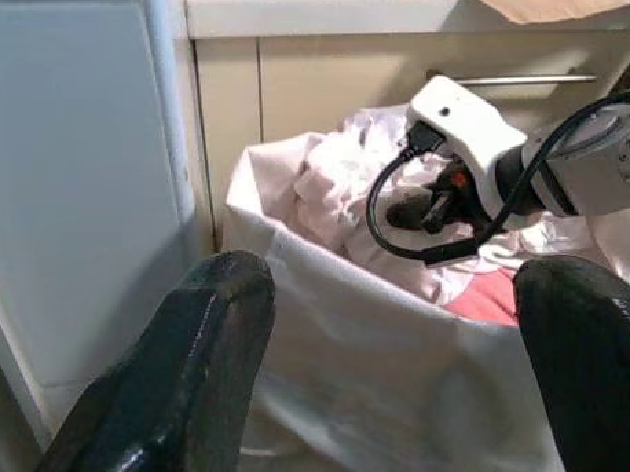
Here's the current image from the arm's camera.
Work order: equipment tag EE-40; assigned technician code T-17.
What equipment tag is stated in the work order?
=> EE-40
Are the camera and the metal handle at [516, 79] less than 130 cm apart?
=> Yep.
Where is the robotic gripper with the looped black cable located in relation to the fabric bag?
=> It is over the opening of the bag, reaching in among the cloth.
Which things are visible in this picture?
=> Robotic arm, black cable, pale bag, cloth, cabinet with handle, dark gripper fingers
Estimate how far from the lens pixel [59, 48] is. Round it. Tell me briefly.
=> Maybe 29 cm.
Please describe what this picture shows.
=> A robotic arm with a black cable reaches into a pale bag of light-coloured fabric in front of a beige cabinet, with two dark gripper fingers in the foreground.
